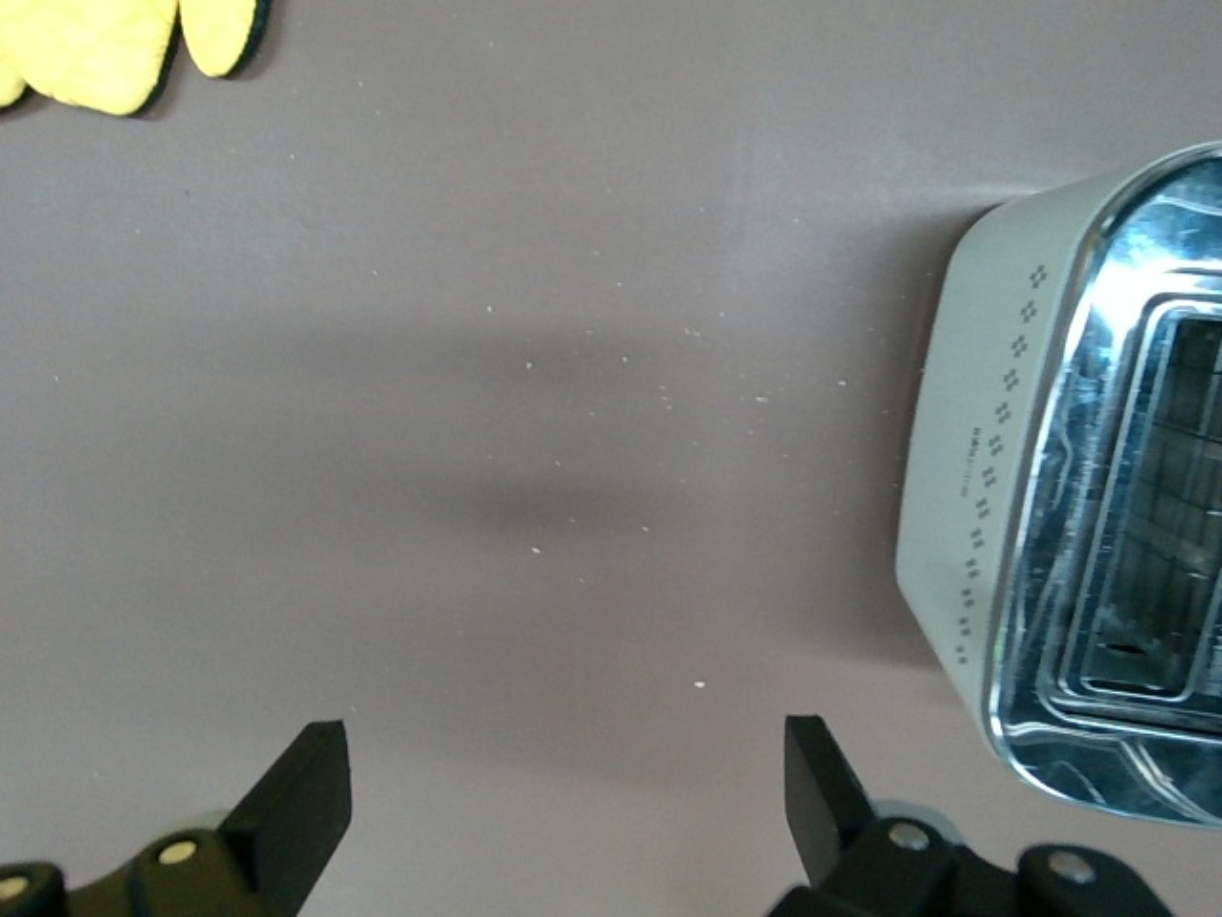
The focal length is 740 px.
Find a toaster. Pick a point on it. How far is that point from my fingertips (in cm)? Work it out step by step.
Where the fingertips would meet: pixel (566, 730), depth ≈ 16.4 cm
Toaster: pixel (1070, 516), depth ≈ 26.1 cm
Ahead = object depth − fingertip depth = 26.1 − 16.4 = 9.7 cm
Right of the fingertips ≈ 17.3 cm
Down from the fingertips ≈ -4.0 cm
Total distance = √(ahead² + right² + down²) = √(9.7² + 17.3² + (-4.0)²) = 20.2 cm
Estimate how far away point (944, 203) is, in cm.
40.5
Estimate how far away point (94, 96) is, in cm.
44.4
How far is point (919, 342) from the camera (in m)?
0.424
